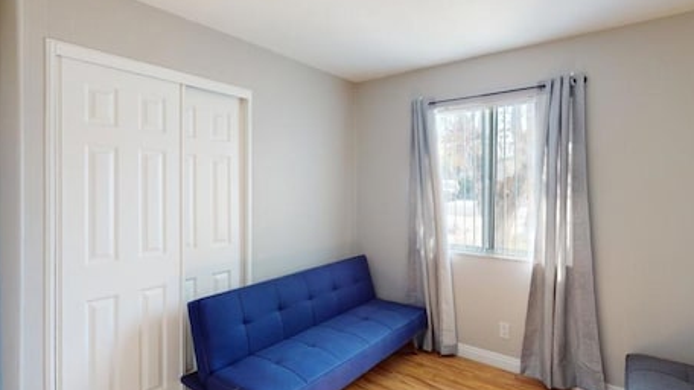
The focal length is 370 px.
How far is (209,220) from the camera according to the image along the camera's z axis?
8.08 ft

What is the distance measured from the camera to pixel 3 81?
1913mm

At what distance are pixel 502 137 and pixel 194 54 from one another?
2260 millimetres

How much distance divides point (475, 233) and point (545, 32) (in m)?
1.53

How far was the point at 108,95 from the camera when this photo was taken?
6.45 ft

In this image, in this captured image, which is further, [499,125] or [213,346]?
[499,125]

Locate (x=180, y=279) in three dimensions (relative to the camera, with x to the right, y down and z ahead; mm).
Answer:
(-1007, 507, 2293)

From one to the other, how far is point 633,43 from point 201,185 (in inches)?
113

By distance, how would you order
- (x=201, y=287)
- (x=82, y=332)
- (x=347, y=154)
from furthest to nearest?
(x=347, y=154) > (x=201, y=287) > (x=82, y=332)

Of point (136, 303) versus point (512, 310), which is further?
point (512, 310)

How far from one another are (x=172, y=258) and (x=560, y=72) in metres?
2.80

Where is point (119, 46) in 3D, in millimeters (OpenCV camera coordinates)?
(-1214, -797, 1994)

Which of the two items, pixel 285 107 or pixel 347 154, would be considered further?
pixel 347 154

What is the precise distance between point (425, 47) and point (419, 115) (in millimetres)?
605

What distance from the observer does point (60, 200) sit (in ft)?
5.99

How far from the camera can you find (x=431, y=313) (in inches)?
123

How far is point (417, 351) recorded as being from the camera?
3.17 m

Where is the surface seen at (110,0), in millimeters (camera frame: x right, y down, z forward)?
(-1242, -1024, 1955)

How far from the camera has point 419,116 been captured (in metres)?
3.14

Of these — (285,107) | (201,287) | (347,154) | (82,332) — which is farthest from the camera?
(347,154)

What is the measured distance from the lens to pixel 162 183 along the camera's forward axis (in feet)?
7.18

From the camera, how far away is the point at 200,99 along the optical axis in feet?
7.85

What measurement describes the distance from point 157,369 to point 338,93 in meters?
2.54
